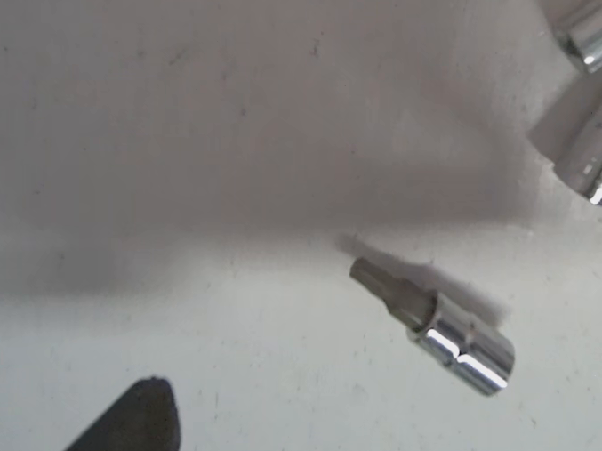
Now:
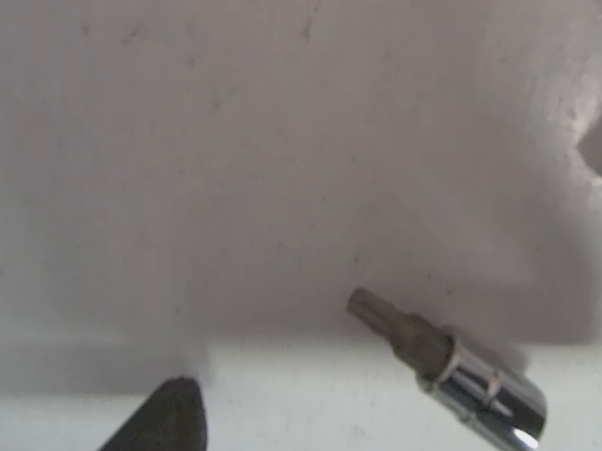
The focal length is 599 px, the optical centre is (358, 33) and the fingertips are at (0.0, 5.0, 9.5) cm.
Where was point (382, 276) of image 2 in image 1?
[376, 246]
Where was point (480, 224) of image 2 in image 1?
[455, 201]
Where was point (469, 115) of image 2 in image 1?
[443, 112]
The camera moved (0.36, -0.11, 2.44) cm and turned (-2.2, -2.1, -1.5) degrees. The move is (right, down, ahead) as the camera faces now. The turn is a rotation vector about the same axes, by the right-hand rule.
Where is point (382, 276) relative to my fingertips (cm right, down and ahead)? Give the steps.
Match in image 1: (376, 246)
Lens distortion: small
Corrected for the turn = (376, 246) rotated by (2.2, 2.1, 1.5) degrees = (392, 221)
Parallax in y = 221 - 276 = -55 px
Pixels from centre = 221 - 33 = 188 px
Depth = (focal length * move down - pixels from centre * move ahead) / parallax = (599 * (-0.11) - 188 * 2.44) / (-55) = (-65.89 - 458.72) / (-55) = -524.61 / (-55) = 9.5 cm
Right of the camera ~ 0.4 cm
Down from the camera ~ 3.6 cm
Offset = (right, down, depth) - fingertips = (0.4, 3.6, 9.5) - (0.0, 5.0, 9.5) = (0.4, -1.4, 0.0) cm
Between the fingers? maybe
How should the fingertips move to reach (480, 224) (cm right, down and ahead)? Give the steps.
Match in image 1: (455, 201)
Lens distortion: small
Corrected for the turn = (455, 201) rotated by (2.2, 2.1, 1.5) degrees = (472, 180)
Parallax in y = 180 - 224 = -44 px
Pixels from centre = 180 - 33 = 147 px
Depth = (focal length * move down - pixels from centre * move ahead) / parallax = (599 * (-0.11) - 147 * 2.44) / (-44) = (-65.89 - 358.68) / (-44) = -424.57 / (-44) = 9.6 cm
Right of the camera ~ 2.0 cm
Down from the camera ~ 2.9 cm
Offset = (right, down, depth) - fingertips = (2.0, 2.9, 9.6) - (0.0, 5.0, 9.5) = (2.0, -2.1, 0.1) cm
Between the fingers? no
